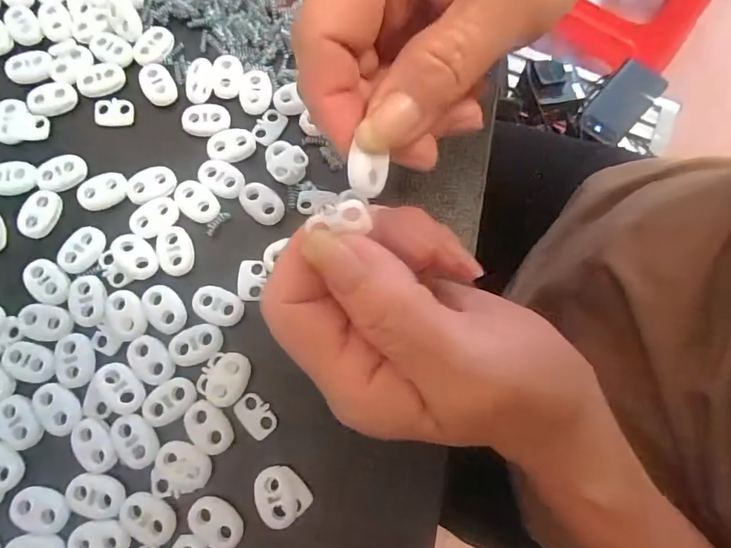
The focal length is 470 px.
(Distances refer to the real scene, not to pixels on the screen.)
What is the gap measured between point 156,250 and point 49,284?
1.87 inches

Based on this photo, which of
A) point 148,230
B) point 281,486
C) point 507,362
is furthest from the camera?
point 148,230

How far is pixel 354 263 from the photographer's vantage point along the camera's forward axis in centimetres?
13.1

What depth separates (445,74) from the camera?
0.138 meters

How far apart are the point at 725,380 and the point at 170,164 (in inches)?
11.04

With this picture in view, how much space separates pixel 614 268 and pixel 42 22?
1.148 feet

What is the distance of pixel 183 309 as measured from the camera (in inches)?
7.99

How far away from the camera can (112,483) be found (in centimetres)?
18.4

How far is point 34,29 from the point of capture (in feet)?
0.773

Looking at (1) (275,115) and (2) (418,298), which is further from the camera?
(1) (275,115)

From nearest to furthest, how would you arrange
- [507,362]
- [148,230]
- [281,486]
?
[507,362] → [281,486] → [148,230]

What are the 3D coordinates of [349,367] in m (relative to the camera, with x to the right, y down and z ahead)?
(-0.005, 0.026, 0.133)

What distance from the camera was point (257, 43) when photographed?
236mm

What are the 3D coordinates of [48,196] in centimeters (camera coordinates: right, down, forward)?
(-14.5, -3.5, 21.3)

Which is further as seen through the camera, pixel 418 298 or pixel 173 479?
pixel 173 479

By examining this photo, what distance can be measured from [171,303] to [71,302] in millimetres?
43

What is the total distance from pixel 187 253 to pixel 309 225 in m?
0.098

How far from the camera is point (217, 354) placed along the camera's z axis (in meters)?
0.197

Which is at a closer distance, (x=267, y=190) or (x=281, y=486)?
(x=281, y=486)

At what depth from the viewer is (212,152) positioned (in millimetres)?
219

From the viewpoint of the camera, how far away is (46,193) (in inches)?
8.41

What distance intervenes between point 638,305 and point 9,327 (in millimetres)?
323

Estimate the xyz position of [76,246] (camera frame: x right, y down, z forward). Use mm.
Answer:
(-128, -12, 207)
